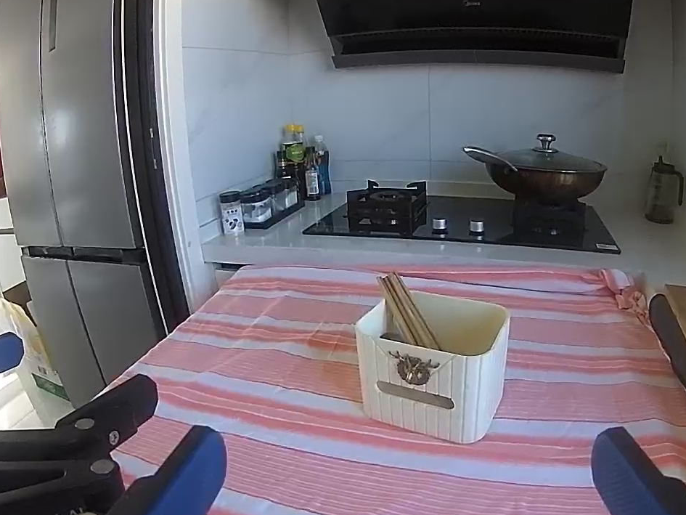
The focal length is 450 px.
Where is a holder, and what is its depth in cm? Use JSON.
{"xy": [433, 375], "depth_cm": 47.1}
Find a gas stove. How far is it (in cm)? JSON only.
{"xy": [462, 223], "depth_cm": 109.6}
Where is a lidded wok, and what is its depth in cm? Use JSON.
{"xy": [546, 168], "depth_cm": 95.2}
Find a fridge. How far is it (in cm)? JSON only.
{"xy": [74, 157], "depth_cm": 97.0}
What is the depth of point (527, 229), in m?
1.040
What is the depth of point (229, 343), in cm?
70.8
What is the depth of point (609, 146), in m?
1.231
